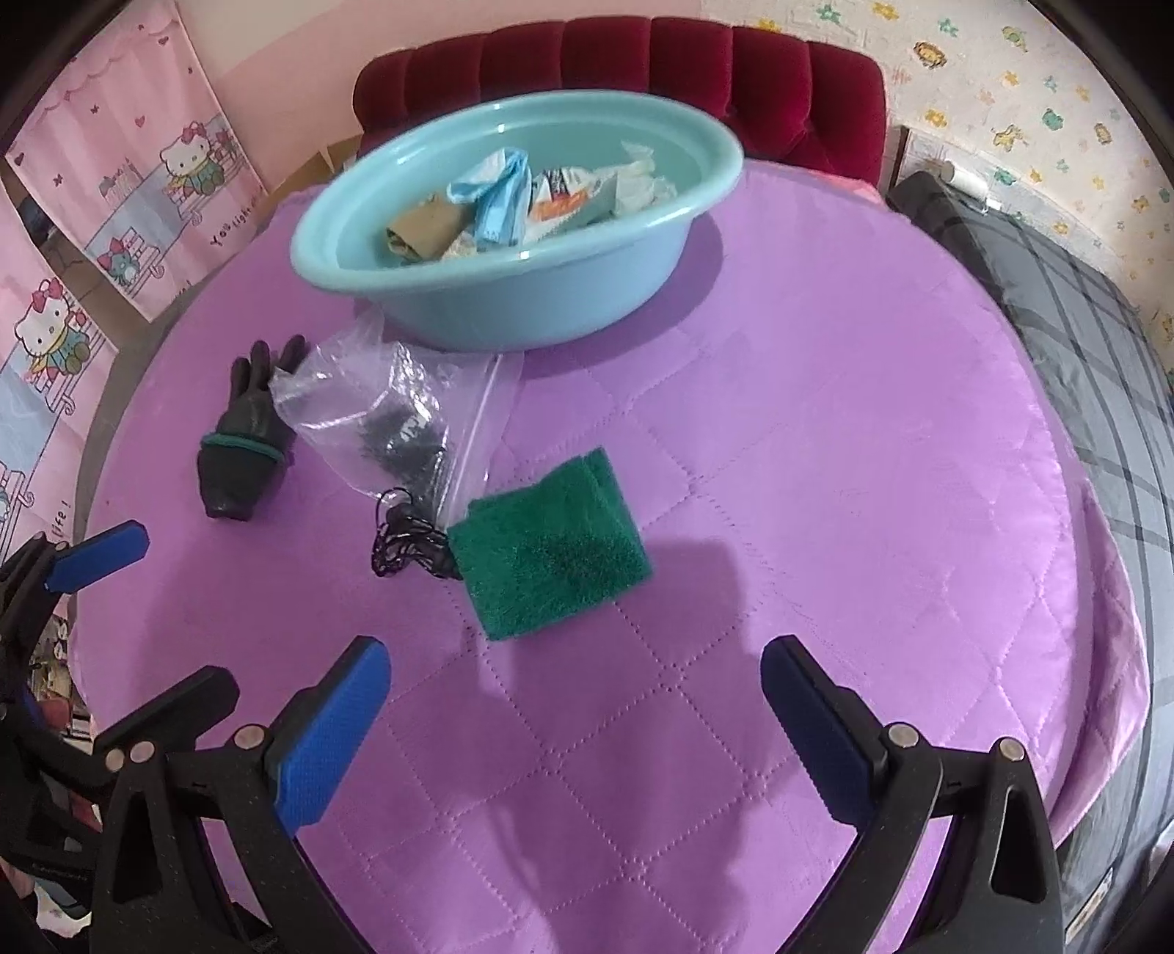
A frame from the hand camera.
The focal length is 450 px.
Operator: Suppose you stand behind the camera facing the same way. Which shoulder, left or right, is the black glove closer to?
[A] right [B] left
Robot: B
Operator: Imagine wiping the image blank with a sideways stroke beginning at the right border. Does the black glove vanish ahead of the centre point?
[A] yes [B] no
Robot: B
